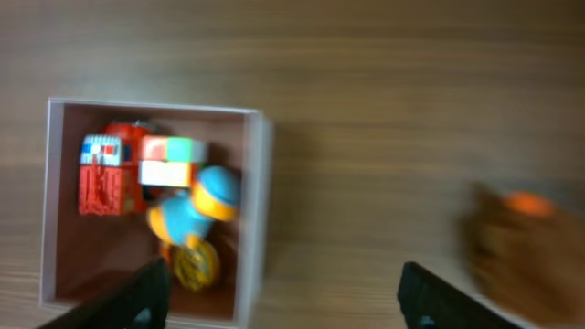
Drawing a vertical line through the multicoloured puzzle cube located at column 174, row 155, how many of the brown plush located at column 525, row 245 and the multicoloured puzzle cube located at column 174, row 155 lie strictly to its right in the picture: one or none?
One

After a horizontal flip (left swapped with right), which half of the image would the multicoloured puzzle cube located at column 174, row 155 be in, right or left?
Right

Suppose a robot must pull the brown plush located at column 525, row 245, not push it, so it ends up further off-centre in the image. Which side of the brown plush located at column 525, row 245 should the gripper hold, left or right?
Right

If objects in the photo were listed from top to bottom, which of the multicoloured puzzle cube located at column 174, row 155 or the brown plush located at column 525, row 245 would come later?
The brown plush

